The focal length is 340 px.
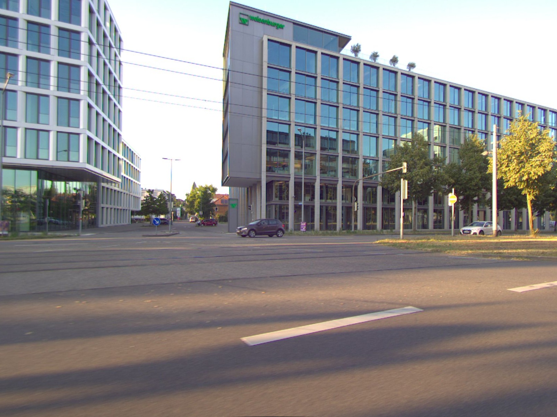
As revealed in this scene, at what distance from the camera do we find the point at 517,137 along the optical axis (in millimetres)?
30218

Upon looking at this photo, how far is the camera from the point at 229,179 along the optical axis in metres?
49.6

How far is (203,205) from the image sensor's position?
7161cm

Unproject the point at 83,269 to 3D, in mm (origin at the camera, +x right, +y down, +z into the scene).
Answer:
(-4461, 1343, 7766)

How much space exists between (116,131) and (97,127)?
34.3 feet

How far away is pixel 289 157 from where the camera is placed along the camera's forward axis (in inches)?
1819

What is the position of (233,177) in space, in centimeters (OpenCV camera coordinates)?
(-619, -414, 4664)

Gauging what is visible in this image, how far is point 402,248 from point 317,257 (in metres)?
4.87

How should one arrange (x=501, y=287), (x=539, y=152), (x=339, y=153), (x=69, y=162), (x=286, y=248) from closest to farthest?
(x=501, y=287) → (x=286, y=248) → (x=539, y=152) → (x=69, y=162) → (x=339, y=153)

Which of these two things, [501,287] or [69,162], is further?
[69,162]

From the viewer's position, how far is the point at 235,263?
894cm

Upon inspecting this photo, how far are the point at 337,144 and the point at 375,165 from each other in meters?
7.78

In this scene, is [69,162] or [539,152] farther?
[69,162]

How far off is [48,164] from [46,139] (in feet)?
7.99

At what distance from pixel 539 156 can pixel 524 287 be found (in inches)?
1177

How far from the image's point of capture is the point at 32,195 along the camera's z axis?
116 feet

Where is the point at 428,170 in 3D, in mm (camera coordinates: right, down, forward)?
(17660, -4350, 40560)

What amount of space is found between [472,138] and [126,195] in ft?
225

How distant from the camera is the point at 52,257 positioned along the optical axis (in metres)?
9.80

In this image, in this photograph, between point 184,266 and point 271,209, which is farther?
point 271,209

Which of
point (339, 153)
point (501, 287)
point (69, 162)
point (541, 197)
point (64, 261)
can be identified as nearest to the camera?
point (501, 287)

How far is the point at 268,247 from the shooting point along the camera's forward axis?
1362 centimetres

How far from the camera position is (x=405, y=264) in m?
9.62
